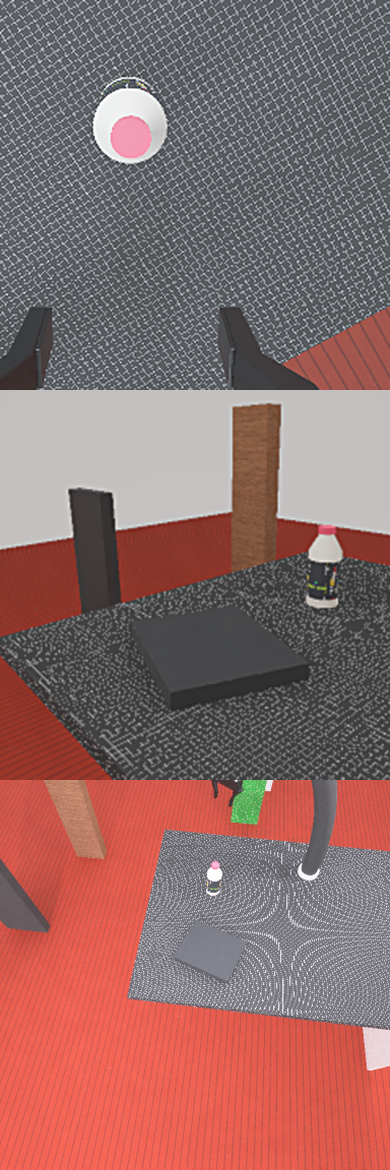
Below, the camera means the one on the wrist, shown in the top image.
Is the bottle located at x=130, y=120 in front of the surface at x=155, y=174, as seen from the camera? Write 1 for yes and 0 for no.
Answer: 1
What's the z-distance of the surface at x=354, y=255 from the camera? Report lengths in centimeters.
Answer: 64.7 cm
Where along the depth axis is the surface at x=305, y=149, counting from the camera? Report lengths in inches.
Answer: 23.9 in
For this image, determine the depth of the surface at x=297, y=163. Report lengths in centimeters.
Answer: 61.0 cm
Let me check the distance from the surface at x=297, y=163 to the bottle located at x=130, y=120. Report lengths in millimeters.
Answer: 237 mm
